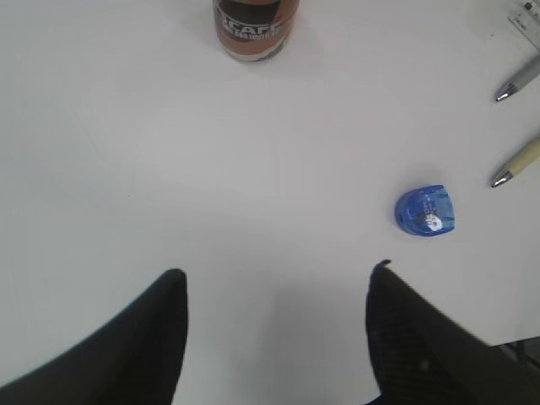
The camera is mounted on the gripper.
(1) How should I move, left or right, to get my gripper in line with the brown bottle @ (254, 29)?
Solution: left
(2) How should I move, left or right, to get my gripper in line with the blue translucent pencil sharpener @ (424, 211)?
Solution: right
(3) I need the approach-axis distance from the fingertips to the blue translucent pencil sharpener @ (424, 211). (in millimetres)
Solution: 180
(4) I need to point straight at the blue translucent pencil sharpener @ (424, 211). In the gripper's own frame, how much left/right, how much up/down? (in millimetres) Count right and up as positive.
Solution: [110, -53]
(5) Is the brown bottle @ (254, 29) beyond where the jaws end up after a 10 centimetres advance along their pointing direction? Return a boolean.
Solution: True
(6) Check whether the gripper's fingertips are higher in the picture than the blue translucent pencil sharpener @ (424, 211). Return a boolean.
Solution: False
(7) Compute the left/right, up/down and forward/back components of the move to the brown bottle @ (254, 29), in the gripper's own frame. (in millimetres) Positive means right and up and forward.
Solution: [-14, 73, 179]
